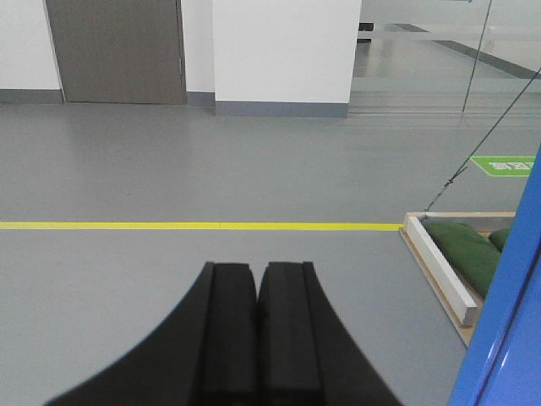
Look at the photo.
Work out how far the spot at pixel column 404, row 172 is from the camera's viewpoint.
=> 2.2m.
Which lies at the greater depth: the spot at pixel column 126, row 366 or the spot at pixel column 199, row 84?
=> The spot at pixel column 199, row 84.
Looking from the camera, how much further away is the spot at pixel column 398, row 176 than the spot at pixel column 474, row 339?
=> 1.6m.
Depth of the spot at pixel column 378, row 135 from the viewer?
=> 2.7m.
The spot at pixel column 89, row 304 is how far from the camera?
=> 1.3m.
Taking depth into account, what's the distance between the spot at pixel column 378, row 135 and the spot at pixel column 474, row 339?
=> 2.2m.
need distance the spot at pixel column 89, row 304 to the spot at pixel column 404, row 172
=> 1.6m.
